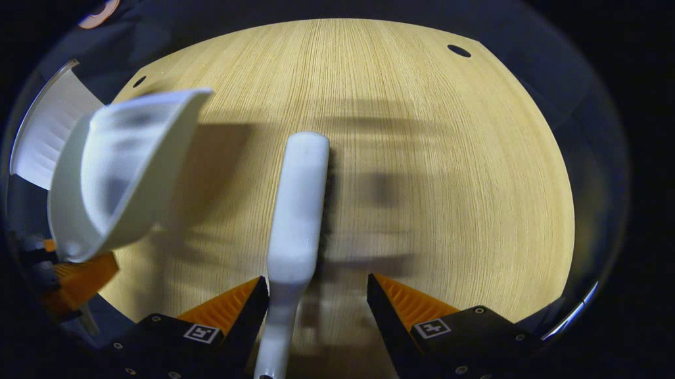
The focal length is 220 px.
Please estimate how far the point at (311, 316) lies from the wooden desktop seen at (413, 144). Approximately 211 millimeters
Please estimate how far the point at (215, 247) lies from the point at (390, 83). Approximately 300 millimeters
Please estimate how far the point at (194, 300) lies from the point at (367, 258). Approximately 186 millimeters
